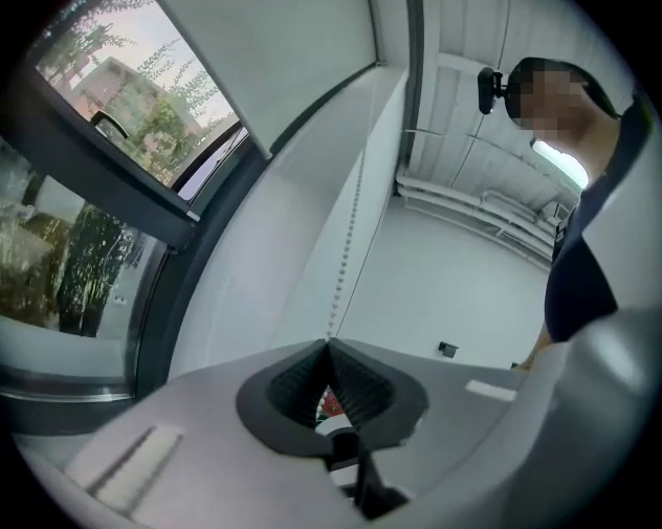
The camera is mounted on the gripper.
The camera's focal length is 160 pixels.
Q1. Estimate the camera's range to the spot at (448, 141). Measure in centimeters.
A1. 116.3

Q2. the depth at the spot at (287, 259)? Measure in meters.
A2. 0.258

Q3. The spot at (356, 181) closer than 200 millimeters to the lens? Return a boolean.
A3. false

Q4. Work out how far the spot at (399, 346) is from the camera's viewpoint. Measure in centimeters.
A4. 151.0

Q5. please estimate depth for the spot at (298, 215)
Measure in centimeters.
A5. 28.1

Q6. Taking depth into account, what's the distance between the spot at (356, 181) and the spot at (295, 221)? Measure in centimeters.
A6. 17.6

